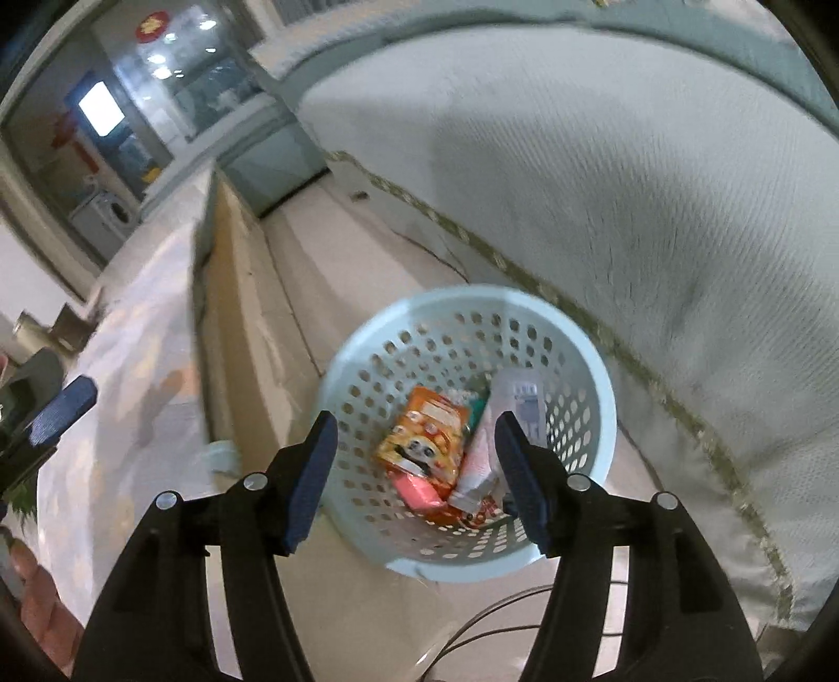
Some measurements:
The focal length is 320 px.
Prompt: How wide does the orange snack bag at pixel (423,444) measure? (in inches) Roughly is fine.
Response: 3

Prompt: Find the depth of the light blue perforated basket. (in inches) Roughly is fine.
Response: 14

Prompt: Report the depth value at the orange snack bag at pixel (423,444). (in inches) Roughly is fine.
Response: 13

